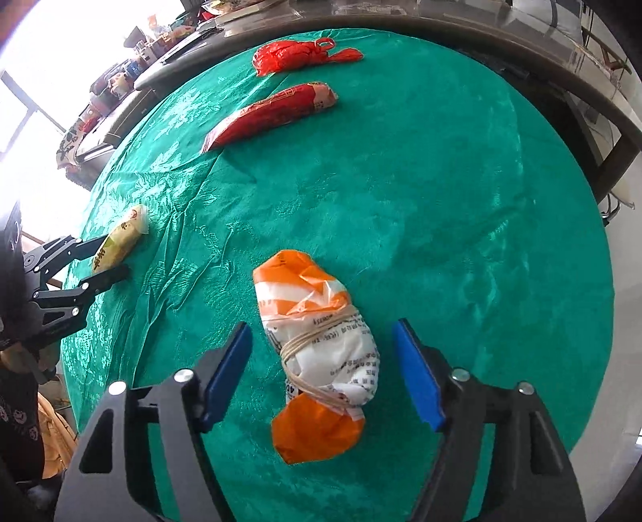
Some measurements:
closer to viewer the surface at <398, 196> vs the surface at <323, 307>	the surface at <323, 307>
closer to viewer the surface at <252, 164> vs the surface at <413, 295>	the surface at <413, 295>
closer to viewer the surface at <214, 382> vs the surface at <167, 229>	the surface at <214, 382>
viewer distance to the surface at <351, 428>	8.6 centimeters
spatial distance the surface at <413, 295> to the surface at <323, 307>	5.4 centimeters
the surface at <214, 382> / the surface at <351, 428> distance	5.8 centimeters
